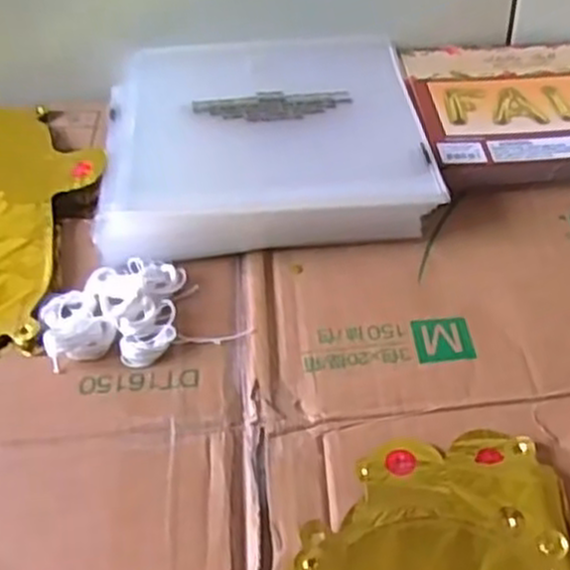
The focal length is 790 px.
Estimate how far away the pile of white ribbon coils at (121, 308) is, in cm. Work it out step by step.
Edge pixels: (38, 313), (176, 313)
Actual span ≈ 8.1 cm
Apparent span = 176 - 38 = 138 px
Distance = focal length × actual span / apparent span = 790 × 8.1 / 138 = 46.4 cm
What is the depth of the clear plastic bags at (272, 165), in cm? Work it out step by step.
Edge pixels: (94, 220), (448, 190)
Actual span ≈ 25.9 cm
Apparent span = √((448 - 94)² + (220 - 190)²) = 355 px
Distance = focal length × actual span / apparent span = 790 × 25.9 / 355 = 57.6 cm
